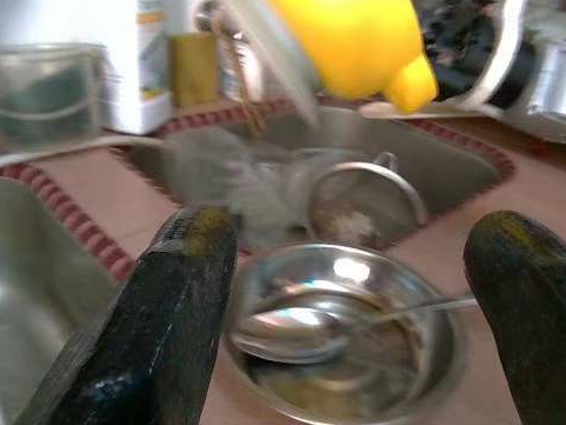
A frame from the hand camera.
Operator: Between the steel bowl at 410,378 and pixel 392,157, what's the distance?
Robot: roughly 443 mm
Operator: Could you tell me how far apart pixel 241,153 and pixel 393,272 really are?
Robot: roughly 348 mm
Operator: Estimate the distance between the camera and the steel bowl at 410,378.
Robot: roughly 275 mm
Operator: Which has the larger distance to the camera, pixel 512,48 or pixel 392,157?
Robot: pixel 392,157
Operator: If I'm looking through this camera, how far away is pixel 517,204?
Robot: roughly 477 mm
